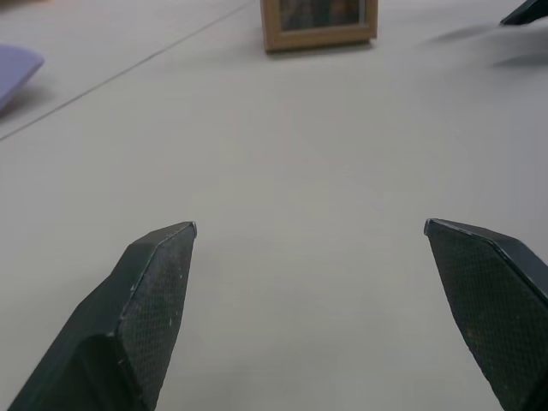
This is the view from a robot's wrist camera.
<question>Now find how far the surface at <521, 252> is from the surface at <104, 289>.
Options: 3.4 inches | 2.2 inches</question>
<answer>3.4 inches</answer>
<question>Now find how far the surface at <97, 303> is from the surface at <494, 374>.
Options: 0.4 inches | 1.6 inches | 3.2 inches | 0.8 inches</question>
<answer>3.2 inches</answer>
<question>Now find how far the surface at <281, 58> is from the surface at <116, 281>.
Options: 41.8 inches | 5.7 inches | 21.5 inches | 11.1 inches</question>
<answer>11.1 inches</answer>
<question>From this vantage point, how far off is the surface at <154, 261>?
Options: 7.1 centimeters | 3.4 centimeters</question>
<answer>7.1 centimeters</answer>
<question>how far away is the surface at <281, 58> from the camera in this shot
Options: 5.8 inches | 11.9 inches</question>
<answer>11.9 inches</answer>
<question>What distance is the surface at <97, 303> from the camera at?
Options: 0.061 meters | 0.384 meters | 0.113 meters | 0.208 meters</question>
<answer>0.061 meters</answer>
